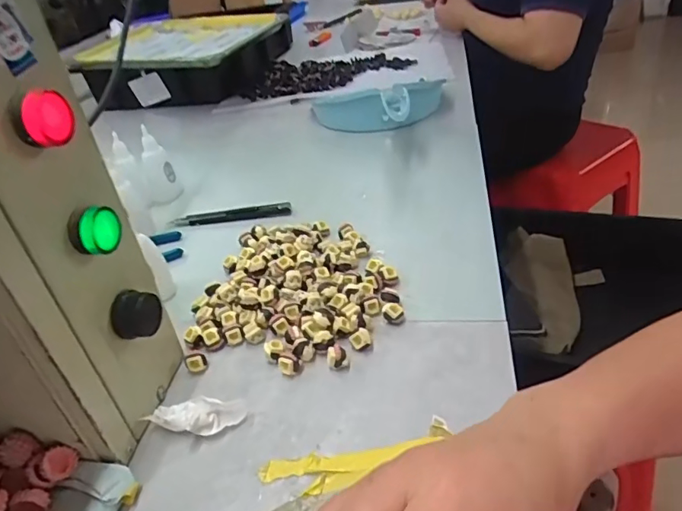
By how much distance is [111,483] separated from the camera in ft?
1.02

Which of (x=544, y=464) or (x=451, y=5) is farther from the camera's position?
(x=451, y=5)

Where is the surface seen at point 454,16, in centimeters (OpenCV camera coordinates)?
(22.0, -46.3, 101.1)

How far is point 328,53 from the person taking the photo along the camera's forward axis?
1135 mm

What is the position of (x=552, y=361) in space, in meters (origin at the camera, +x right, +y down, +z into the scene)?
(0.255, 0.128, 0.628)

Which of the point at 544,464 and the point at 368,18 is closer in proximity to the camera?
the point at 544,464

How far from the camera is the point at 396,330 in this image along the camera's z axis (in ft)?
1.33

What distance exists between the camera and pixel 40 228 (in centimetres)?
27.2

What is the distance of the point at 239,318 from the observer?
17.00 inches

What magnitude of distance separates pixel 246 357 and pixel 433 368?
0.471ft

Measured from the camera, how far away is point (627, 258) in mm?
854

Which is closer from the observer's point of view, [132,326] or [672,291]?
[132,326]

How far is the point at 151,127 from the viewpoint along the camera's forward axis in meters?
0.95

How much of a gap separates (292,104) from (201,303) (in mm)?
499

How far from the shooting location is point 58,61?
284mm

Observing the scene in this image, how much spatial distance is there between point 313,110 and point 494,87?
15.97 inches

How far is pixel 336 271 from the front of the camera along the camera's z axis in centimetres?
46.2

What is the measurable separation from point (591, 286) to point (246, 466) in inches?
28.82

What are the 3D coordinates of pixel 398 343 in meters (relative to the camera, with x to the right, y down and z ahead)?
(0.043, 0.067, 0.396)

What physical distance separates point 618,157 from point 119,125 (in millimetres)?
1023

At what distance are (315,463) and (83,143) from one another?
23.4cm

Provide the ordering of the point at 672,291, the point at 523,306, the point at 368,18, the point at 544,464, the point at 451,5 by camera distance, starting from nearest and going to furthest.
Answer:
the point at 544,464, the point at 523,306, the point at 672,291, the point at 451,5, the point at 368,18

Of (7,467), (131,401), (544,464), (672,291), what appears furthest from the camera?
(672,291)
